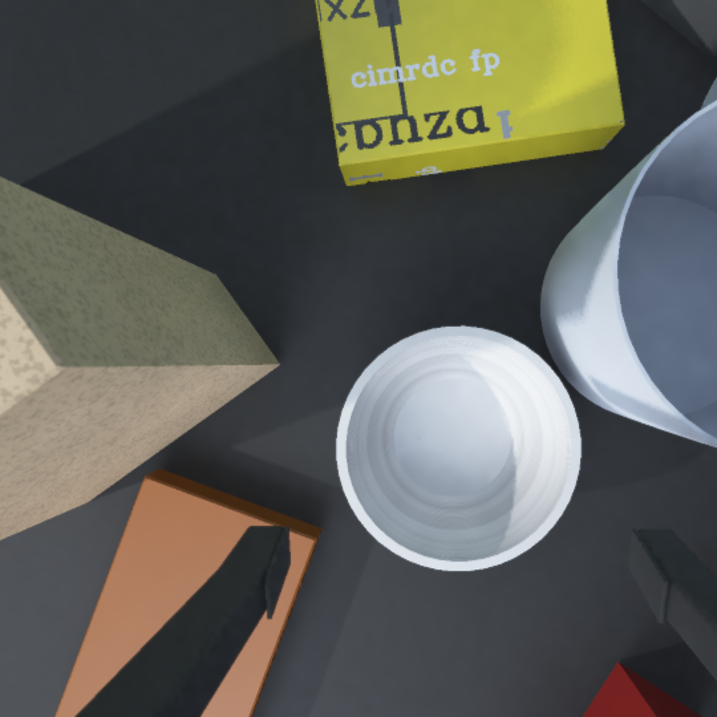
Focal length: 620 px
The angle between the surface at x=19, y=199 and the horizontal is 90°.
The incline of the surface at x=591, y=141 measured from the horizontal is 90°.
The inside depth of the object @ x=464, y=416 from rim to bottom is 30 millimetres.
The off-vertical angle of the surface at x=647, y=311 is 90°.
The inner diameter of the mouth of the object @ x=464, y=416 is 75 millimetres.
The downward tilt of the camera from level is 85°.
